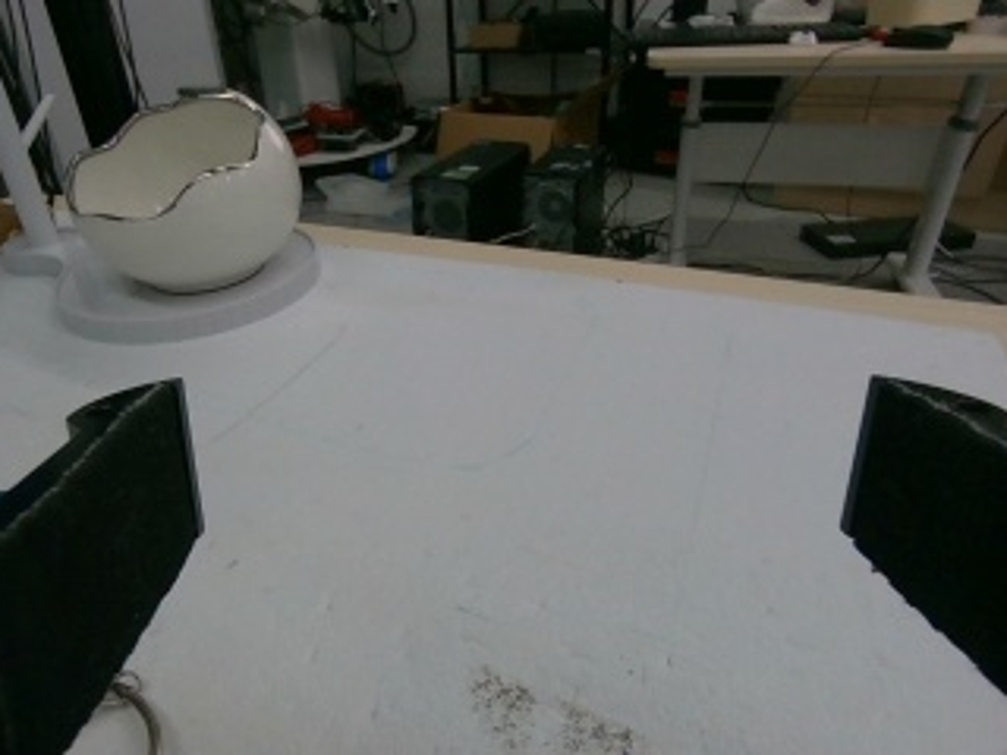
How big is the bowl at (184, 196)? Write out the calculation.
Physical size ≈ 12.4 cm
Edge pixels: (79, 229), (293, 165)
Size in pixels = √((293 - 79)² + (229 - 165)²) = 223 px
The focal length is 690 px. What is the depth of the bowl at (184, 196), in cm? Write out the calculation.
Depth = focal length · physical size / size in pixels = 690 · 12.4 / 223 = 38.4 cm
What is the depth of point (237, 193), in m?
0.37
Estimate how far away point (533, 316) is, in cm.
39.0
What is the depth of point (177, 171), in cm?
45.4
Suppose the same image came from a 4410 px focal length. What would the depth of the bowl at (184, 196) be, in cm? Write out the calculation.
Depth = focal length · physical size / size in pixels = 4410 · 12.4 / 223 = 245.2 cm
